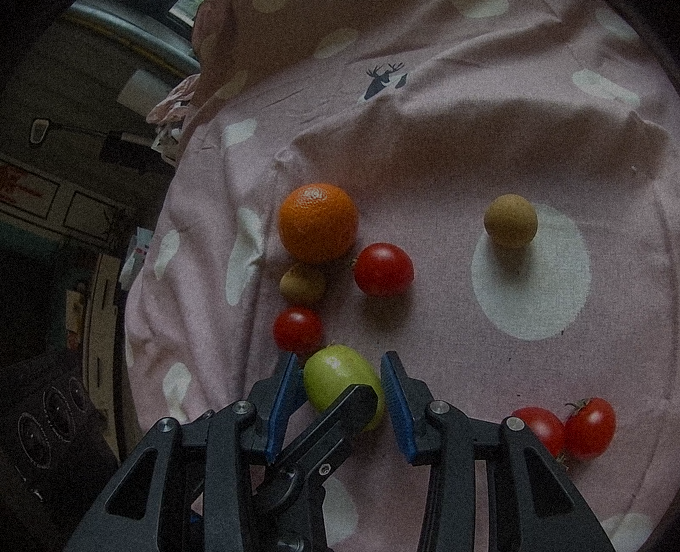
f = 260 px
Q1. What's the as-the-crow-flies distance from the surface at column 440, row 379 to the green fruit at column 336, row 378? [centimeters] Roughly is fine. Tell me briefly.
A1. Estimated: 5 centimetres.

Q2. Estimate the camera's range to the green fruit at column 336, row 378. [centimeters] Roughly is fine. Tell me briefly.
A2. It's about 11 centimetres away.

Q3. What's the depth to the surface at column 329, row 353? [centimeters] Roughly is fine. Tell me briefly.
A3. Its depth is about 12 centimetres.

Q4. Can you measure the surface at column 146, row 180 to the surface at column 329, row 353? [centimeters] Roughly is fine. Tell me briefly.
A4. About 204 centimetres apart.

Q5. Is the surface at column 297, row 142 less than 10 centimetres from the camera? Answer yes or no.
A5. no

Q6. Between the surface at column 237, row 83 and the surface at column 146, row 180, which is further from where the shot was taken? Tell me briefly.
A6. The surface at column 146, row 180 is the more distant one.

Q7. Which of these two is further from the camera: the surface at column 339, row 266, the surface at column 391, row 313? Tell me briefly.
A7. I think the surface at column 339, row 266.

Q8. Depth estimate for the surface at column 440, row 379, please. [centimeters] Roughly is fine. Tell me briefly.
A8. About 12 centimetres from the camera.

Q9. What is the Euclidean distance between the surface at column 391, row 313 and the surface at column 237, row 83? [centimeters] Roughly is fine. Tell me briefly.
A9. Around 45 centimetres, point to point.

